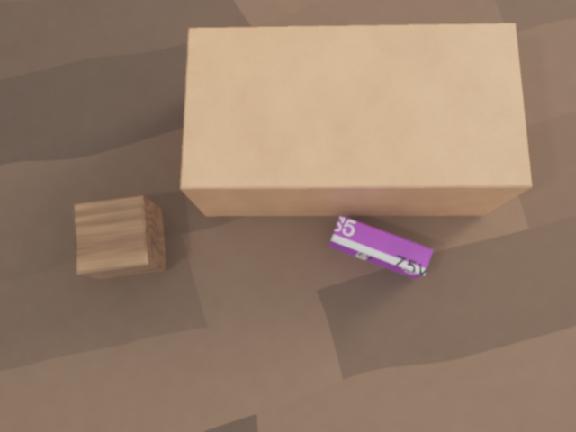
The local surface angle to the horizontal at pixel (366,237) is 0°.
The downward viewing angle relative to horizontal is 78°.
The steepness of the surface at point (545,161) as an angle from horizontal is 0°.
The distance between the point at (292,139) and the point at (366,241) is 7.1 centimetres.
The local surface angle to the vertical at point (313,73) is 90°.
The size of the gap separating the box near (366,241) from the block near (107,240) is 9.5 centimetres.
